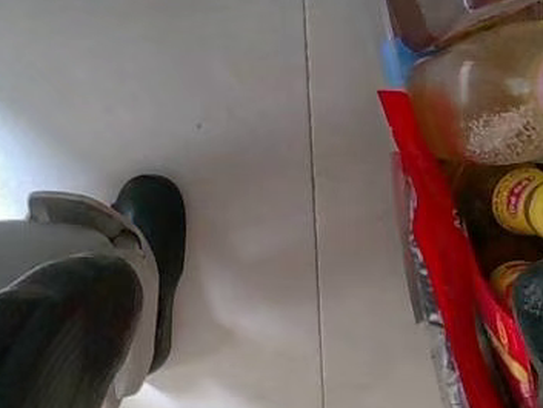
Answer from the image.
Input: From the camera, how far is the point at (214, 17)? Give it in centimeters. Digits only.
Output: 60.4
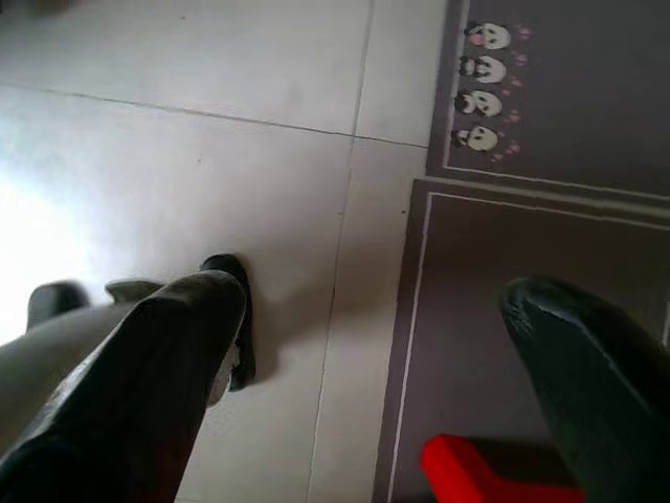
Input: From the camera, how far is the point at (67, 181)? Give it in centimeters. Digits only.
Output: 61.1
